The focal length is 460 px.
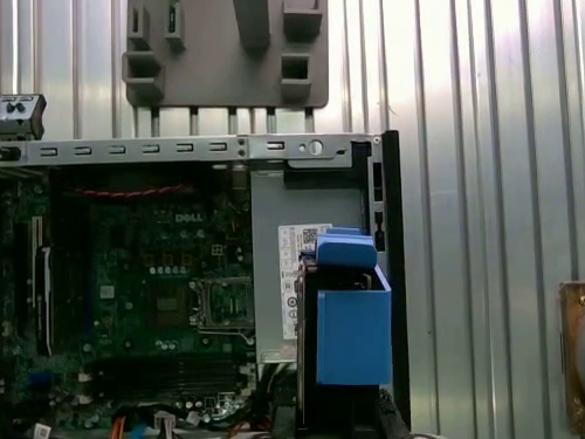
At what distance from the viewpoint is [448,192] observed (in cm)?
48.0

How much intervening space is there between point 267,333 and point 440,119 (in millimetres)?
303

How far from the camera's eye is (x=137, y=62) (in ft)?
1.455

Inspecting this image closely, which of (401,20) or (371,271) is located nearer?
(371,271)

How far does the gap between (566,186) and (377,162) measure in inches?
11.44

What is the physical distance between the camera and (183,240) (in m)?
0.456

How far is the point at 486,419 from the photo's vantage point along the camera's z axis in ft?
1.545

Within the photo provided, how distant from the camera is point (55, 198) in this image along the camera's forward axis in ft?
1.284

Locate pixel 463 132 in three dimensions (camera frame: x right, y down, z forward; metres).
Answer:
(0.182, -0.092, 0.484)

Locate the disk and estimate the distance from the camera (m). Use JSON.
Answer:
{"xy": [343, 321], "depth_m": 0.124}

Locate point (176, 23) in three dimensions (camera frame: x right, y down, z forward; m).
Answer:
(-0.114, -0.191, 0.454)

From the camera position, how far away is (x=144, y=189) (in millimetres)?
315

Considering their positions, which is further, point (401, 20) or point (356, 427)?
point (401, 20)

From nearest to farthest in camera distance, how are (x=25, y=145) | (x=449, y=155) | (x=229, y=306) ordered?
(x=25, y=145)
(x=229, y=306)
(x=449, y=155)

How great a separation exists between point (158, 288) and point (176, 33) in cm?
24.9

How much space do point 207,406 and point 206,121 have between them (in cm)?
28.2

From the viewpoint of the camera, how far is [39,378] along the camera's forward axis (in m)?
0.444

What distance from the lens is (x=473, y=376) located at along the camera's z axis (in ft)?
1.552
